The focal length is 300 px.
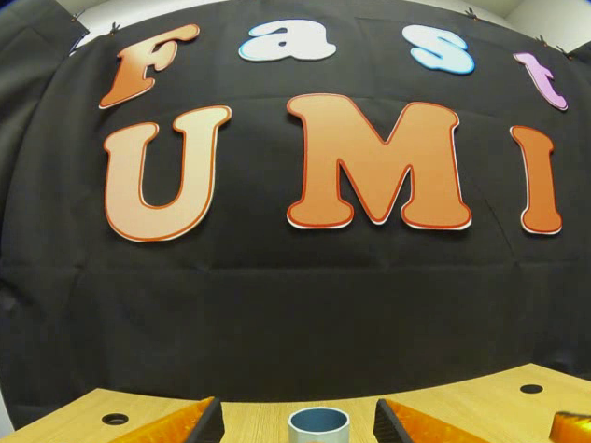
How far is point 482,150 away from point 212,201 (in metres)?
0.602

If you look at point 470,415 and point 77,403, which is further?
point 77,403

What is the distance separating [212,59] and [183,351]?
2.655 feet

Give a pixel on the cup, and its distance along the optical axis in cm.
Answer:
(318,441), 24.7 cm

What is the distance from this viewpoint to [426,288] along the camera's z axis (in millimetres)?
559

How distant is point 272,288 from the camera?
563mm

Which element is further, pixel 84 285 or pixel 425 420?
pixel 84 285

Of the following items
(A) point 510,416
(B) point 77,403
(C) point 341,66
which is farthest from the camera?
(C) point 341,66

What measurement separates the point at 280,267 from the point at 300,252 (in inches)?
1.97

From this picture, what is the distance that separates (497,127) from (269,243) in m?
0.622

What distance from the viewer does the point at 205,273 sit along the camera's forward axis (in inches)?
22.43

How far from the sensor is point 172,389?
1.755ft

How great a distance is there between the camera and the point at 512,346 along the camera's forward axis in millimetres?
521

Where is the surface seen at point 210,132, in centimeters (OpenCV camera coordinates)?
(-18.2, -22.7, 61.3)

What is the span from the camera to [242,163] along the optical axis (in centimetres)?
59.9

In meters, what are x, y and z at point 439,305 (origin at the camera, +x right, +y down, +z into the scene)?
(0.302, 0.187, 0.548)

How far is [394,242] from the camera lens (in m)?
0.570

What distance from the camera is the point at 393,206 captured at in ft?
1.888
